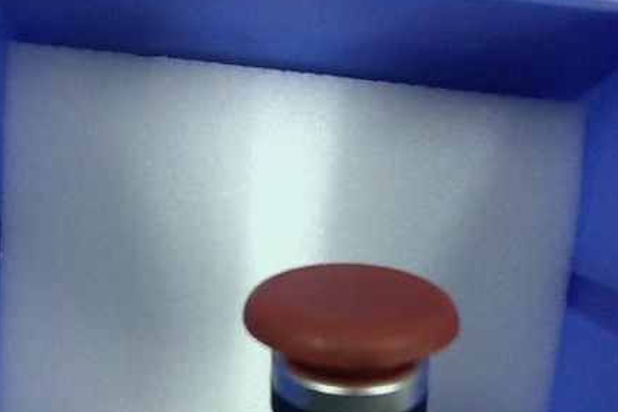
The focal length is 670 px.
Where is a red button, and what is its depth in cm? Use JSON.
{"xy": [352, 324], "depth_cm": 11.9}
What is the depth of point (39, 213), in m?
0.203
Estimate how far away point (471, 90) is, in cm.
20.3
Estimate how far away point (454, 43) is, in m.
0.182
